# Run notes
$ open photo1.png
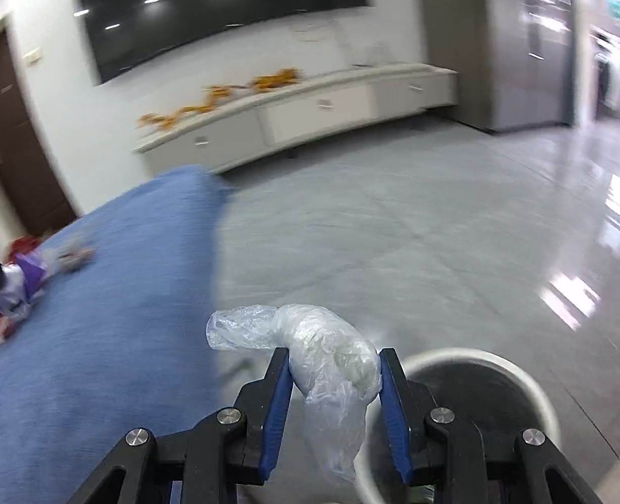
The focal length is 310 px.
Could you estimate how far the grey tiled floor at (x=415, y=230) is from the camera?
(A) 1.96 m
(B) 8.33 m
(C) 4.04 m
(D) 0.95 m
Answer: (D) 0.95 m
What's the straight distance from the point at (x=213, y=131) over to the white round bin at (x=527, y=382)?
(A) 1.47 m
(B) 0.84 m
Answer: (A) 1.47 m
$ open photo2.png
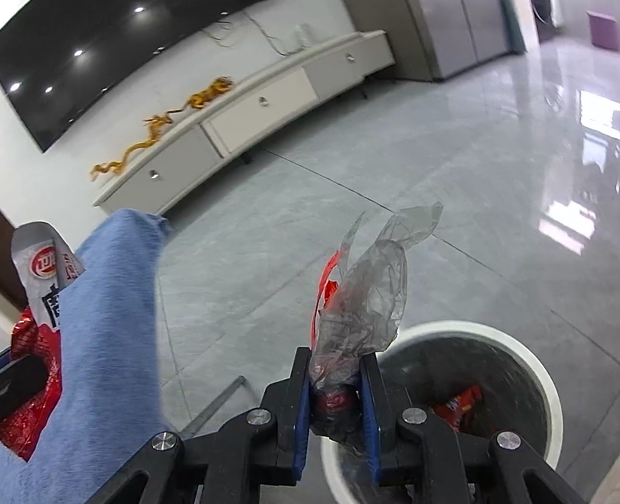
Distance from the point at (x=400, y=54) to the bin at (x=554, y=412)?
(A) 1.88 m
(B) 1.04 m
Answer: (A) 1.88 m
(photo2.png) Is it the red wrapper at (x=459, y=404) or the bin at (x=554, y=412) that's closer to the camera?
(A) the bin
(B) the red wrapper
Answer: (A) the bin
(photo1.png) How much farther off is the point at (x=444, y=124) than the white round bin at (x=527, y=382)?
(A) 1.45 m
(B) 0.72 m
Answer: (A) 1.45 m
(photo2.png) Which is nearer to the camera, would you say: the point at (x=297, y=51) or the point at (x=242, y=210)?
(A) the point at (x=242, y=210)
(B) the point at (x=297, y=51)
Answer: (A) the point at (x=242, y=210)
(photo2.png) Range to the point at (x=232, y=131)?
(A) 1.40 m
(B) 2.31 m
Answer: (A) 1.40 m
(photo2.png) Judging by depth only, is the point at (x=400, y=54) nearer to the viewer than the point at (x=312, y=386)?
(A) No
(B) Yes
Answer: (A) No
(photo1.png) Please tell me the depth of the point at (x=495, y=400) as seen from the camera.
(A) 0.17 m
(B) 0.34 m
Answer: (B) 0.34 m
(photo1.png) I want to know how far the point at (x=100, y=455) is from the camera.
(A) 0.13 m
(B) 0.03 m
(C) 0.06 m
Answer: (A) 0.13 m
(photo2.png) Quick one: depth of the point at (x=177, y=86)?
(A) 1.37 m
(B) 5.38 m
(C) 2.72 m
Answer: (A) 1.37 m
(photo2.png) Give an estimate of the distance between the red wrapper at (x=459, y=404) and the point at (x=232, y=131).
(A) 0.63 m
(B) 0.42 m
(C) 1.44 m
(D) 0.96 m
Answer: (C) 1.44 m
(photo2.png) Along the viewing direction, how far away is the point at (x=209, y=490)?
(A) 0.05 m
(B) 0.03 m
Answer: (A) 0.05 m
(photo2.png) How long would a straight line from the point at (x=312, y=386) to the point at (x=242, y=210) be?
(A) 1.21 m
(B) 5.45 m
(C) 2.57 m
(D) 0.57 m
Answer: (A) 1.21 m
